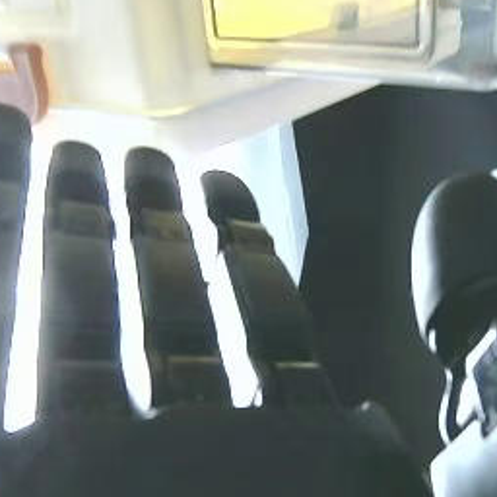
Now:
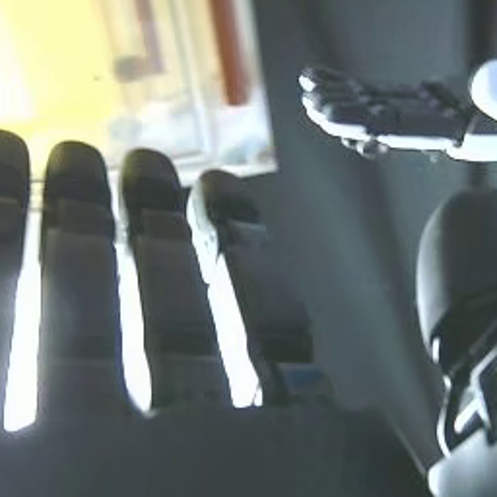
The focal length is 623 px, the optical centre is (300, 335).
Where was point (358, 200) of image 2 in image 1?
out of view
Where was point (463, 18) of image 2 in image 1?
out of view
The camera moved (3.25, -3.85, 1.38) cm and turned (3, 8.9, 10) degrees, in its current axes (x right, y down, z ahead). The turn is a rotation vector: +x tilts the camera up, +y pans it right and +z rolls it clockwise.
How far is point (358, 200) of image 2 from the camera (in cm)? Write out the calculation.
Match in image 1: out of view, so can't triangulate
Depth by eye ≈ 89.4 cm
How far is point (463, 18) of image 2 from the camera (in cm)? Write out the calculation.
Match in image 1: out of view, so can't triangulate
Depth by eye ≈ 74.8 cm
